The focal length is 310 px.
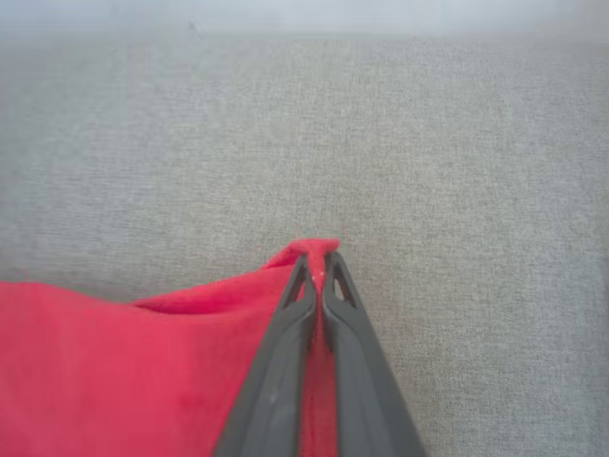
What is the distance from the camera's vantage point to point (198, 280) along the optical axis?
171 millimetres

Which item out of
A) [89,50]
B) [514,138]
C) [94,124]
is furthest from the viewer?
[89,50]

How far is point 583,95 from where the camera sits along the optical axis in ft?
0.667

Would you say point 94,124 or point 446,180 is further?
point 94,124

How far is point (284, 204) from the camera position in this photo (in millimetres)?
184

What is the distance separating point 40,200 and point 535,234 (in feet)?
0.970

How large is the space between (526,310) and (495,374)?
0.038m

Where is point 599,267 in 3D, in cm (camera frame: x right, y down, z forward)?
(16.2, 2.1, 15.3)

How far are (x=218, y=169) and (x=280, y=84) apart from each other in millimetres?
79

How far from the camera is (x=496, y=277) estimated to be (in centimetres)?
15.6

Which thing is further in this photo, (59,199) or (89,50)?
(89,50)

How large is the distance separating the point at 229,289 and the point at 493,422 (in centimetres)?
14.4

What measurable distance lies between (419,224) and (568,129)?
0.126 metres

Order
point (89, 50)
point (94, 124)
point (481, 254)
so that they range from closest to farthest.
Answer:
point (481, 254) → point (94, 124) → point (89, 50)

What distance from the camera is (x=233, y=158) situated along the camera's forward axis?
20.2 cm

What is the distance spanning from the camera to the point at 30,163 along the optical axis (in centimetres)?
21.7

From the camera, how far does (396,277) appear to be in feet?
0.529

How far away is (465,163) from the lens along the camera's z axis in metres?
0.185

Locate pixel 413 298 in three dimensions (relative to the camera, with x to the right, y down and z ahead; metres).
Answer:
(0.057, 0.036, 0.156)

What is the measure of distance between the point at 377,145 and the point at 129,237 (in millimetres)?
157

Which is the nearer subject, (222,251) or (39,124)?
(222,251)

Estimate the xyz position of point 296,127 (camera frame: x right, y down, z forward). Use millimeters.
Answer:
(-5, -65, 208)

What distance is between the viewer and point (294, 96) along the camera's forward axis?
0.724 feet
